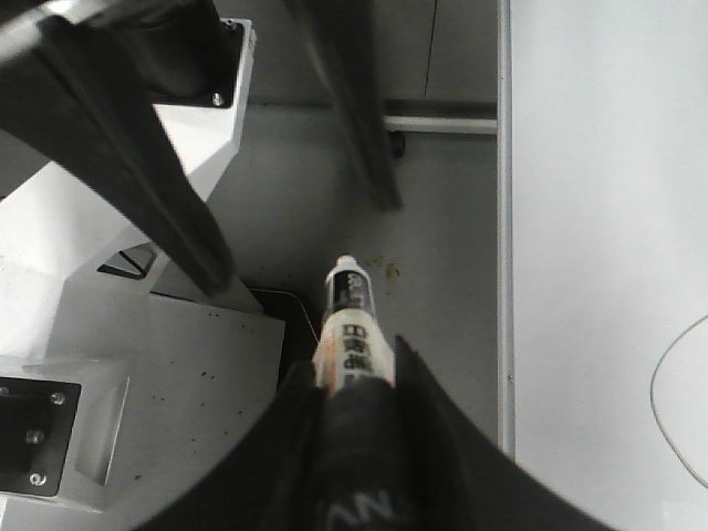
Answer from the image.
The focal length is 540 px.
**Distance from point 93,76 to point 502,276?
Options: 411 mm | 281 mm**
411 mm

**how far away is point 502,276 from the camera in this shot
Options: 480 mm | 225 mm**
480 mm

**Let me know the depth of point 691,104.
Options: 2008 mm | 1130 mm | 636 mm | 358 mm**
358 mm

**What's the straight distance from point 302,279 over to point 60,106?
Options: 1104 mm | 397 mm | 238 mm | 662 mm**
1104 mm

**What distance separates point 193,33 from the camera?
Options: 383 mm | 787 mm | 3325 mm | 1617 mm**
383 mm

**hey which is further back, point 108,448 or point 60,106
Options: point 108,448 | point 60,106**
point 108,448

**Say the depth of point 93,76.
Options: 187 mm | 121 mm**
121 mm

